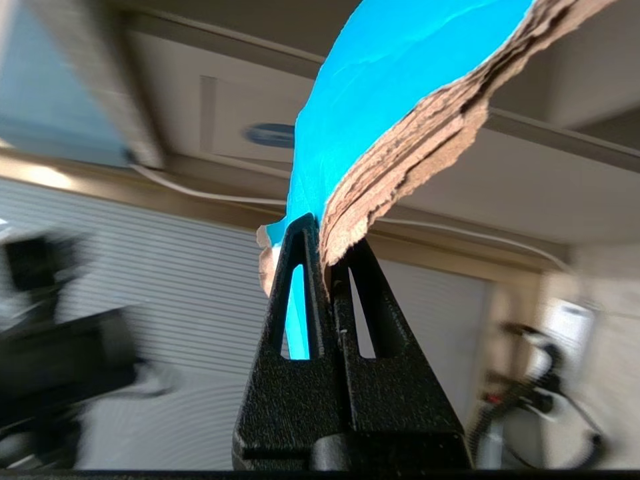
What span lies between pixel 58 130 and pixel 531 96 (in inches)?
22.87

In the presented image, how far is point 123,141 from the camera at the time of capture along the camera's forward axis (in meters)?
0.600

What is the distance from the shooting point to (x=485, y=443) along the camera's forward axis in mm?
898

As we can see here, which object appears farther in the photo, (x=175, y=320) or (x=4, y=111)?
(x=175, y=320)

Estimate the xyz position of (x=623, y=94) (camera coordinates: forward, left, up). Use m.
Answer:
(0.336, -0.225, 0.109)

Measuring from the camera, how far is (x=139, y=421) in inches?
33.37

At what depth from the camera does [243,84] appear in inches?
15.62

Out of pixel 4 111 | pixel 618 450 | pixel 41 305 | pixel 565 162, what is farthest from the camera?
pixel 618 450

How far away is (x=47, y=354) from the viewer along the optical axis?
0.263 m

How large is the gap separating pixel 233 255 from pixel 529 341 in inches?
26.02

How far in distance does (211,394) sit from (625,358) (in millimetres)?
770

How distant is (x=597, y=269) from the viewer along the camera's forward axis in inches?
33.95

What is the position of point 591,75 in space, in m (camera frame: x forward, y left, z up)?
(0.367, -0.221, 0.135)

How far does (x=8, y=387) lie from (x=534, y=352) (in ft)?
3.117

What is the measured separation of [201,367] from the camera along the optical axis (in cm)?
87.2

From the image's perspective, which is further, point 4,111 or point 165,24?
point 4,111

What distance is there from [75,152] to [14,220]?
0.278 m

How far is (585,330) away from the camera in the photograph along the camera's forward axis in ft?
2.794

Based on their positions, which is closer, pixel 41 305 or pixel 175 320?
pixel 41 305

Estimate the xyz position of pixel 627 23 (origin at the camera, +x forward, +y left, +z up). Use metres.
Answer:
(0.343, -0.232, 0.165)

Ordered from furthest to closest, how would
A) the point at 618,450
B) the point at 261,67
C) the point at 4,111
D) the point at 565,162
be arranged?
the point at 618,450 > the point at 4,111 > the point at 565,162 > the point at 261,67

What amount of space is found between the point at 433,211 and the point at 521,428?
506mm

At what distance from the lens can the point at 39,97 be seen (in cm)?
55.8
